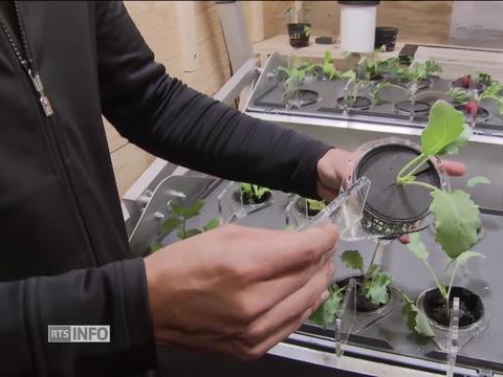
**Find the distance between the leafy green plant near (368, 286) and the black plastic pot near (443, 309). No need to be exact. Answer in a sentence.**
I get 0.08 m.

